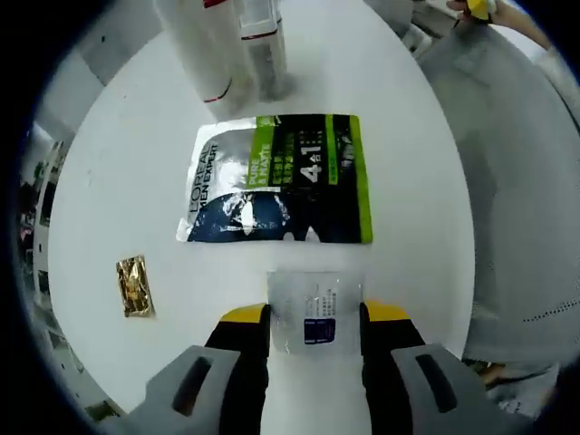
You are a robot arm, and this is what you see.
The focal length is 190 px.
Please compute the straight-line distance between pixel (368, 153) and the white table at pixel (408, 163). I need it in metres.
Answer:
roughly 0.040 metres
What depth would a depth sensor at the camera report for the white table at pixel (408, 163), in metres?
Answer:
roughly 0.153 metres
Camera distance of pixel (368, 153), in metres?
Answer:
roughly 0.154 metres
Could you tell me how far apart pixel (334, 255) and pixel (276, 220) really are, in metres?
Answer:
roughly 0.049 metres
